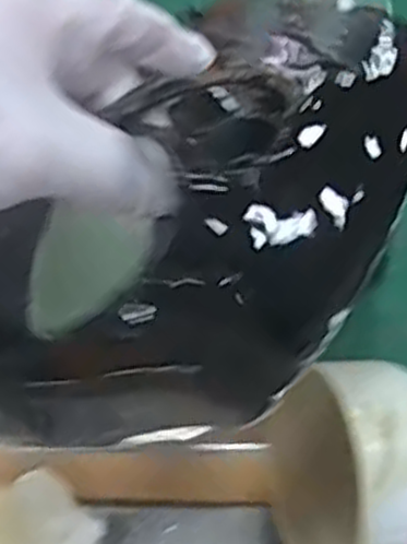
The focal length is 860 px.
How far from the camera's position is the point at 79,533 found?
14.27 inches

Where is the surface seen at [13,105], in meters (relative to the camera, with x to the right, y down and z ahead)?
(-0.049, -0.044, 0.232)

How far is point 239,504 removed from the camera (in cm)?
39.4

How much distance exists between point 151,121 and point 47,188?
0.057m

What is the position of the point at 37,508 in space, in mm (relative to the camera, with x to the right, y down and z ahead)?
(-68, 98, 364)

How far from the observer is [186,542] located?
389 millimetres

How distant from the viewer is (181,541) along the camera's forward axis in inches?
15.33

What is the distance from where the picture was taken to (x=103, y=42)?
273 millimetres

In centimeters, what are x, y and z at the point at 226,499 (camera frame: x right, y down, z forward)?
(1.1, 10.5, 39.6)

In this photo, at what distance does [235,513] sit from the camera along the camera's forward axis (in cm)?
39.2

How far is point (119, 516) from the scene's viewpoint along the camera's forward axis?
1.301 ft

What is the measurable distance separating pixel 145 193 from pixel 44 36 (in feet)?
0.177

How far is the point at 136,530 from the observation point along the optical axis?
394mm

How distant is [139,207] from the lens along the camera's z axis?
0.270m
